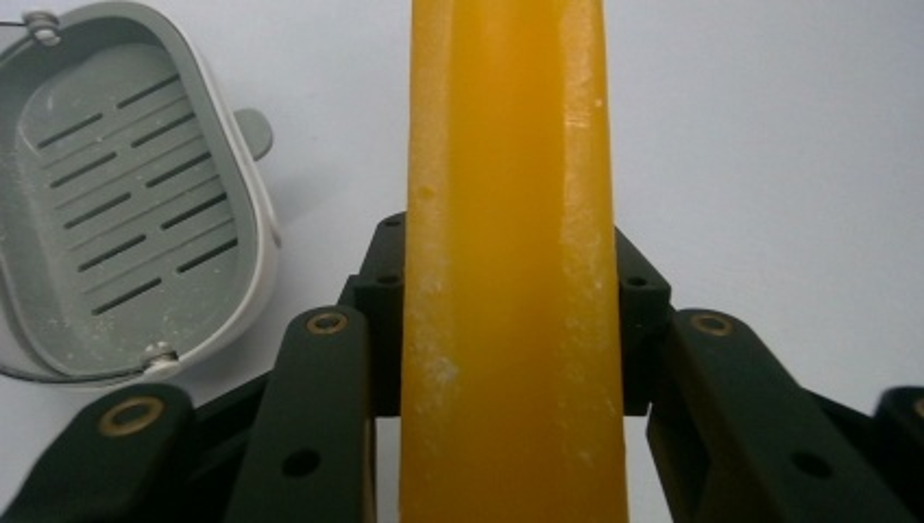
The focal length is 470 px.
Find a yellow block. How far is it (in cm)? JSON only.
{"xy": [511, 404], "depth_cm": 7.1}
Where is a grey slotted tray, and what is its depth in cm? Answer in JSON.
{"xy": [127, 214], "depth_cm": 15.7}
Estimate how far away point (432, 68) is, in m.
0.080
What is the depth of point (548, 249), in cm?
7.5
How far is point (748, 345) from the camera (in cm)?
7.2
